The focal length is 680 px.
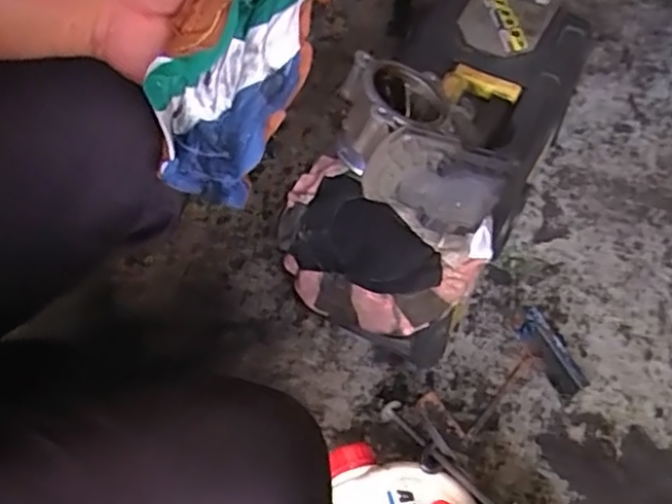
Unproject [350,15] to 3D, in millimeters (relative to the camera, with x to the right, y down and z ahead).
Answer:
(21, -317, 954)

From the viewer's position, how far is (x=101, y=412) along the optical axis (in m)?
0.358

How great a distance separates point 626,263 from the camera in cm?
74.1

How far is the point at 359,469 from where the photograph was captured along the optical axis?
1.953 feet

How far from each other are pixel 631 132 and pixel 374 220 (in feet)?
1.403

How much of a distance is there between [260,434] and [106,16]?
0.262 metres

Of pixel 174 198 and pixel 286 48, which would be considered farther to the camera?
pixel 174 198

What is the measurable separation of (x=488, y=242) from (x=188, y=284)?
0.357 metres

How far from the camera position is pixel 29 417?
1.153 feet

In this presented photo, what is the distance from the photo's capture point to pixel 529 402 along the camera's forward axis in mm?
671

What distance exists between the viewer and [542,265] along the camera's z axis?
2.448ft

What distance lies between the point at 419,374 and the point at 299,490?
1.166 feet

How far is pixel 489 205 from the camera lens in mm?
545

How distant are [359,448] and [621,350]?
0.969 feet

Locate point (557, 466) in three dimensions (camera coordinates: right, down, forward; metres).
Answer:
(0.214, 0.207, 0.633)

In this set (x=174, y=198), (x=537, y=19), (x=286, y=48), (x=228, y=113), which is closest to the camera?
(x=286, y=48)

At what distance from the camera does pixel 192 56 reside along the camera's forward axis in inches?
15.64

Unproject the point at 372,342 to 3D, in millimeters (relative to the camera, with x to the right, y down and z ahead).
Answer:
(39, 97, 714)

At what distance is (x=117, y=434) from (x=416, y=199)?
28.1 cm

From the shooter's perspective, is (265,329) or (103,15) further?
(265,329)

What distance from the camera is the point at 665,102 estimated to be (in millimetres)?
839

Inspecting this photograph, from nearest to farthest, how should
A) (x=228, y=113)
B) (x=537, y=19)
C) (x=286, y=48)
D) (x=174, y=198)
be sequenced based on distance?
(x=286, y=48), (x=228, y=113), (x=174, y=198), (x=537, y=19)
